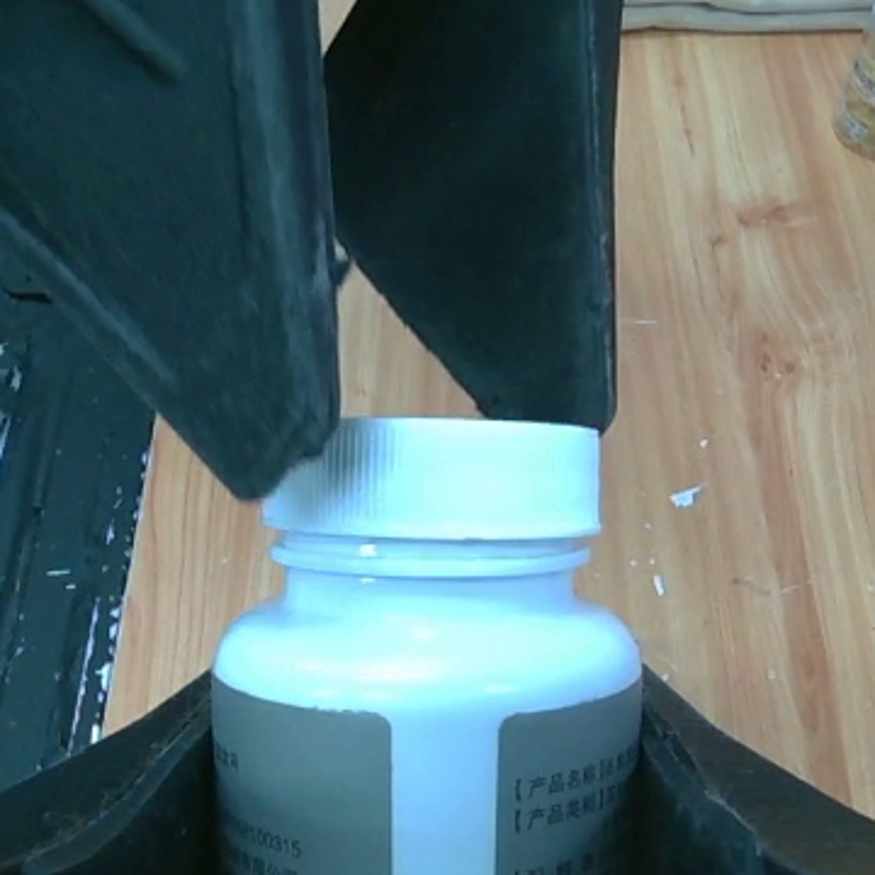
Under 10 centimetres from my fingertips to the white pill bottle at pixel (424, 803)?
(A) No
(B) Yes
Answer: (B)
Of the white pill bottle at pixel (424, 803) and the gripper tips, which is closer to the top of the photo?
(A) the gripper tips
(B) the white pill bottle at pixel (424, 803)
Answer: (A)
